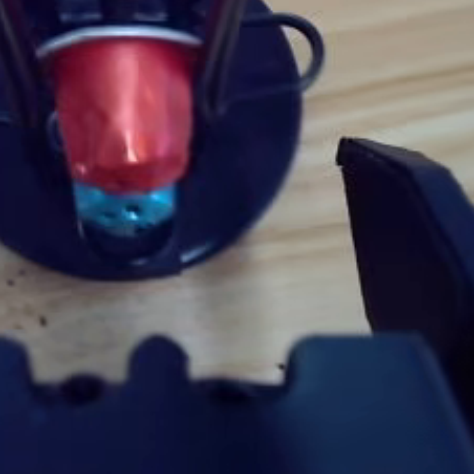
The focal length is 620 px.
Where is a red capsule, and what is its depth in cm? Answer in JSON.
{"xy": [120, 108], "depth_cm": 11.8}
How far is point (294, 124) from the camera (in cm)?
18.8
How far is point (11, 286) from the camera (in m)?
0.177
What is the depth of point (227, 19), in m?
0.114
